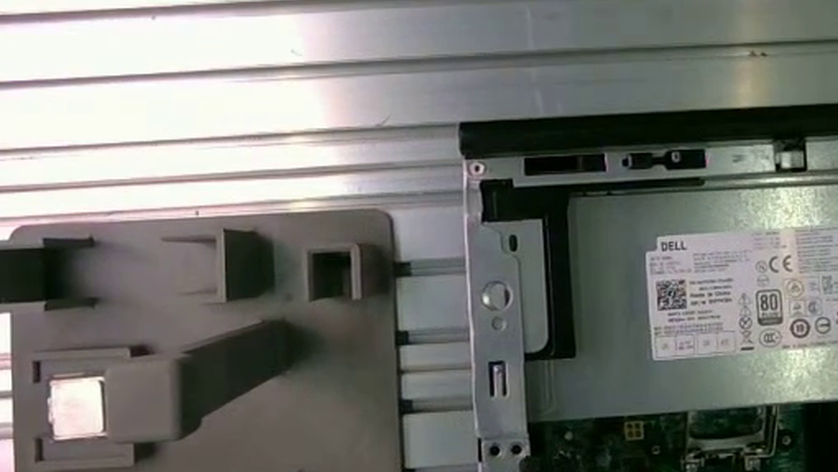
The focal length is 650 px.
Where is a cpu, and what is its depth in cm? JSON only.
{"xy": [76, 408], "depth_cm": 35.4}
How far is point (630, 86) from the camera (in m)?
0.388
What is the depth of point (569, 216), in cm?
22.3
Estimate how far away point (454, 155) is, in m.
0.384
